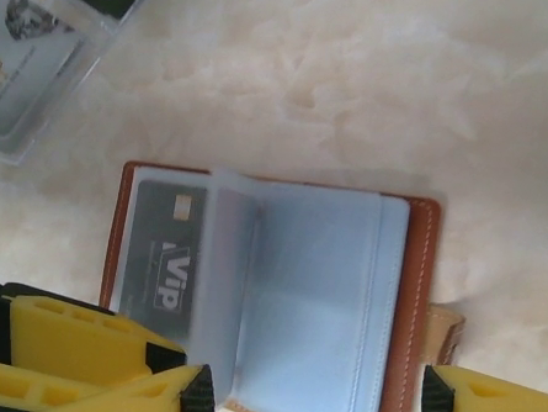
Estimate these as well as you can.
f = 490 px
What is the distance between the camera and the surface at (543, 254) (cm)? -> 16.5 cm.
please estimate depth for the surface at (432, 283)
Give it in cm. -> 18.2 cm.
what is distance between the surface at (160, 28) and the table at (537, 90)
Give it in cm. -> 18.6 cm.
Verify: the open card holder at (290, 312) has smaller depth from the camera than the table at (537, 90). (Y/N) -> N.
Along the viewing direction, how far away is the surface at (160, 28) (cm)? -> 25.8 cm.
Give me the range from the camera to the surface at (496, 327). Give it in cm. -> 17.0 cm.
